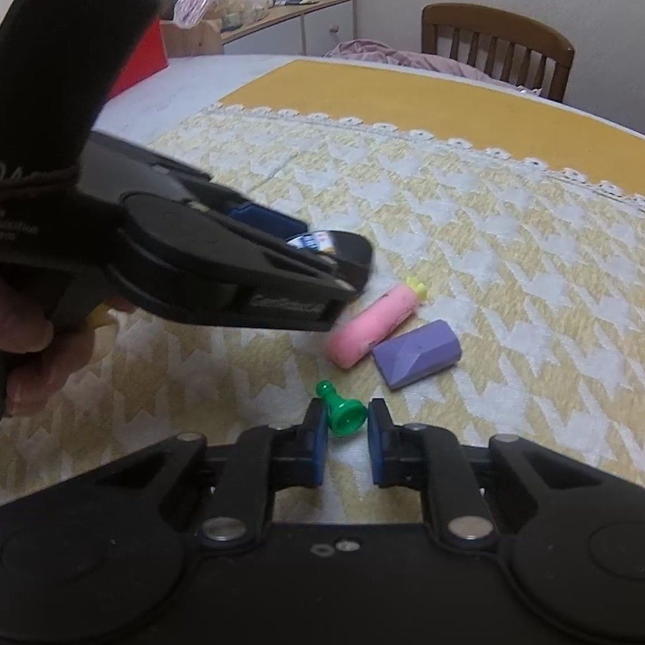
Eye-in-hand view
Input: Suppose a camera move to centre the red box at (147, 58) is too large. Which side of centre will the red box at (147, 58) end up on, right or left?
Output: right
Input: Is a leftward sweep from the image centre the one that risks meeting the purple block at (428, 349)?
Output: no
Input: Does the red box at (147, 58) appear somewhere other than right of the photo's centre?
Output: yes
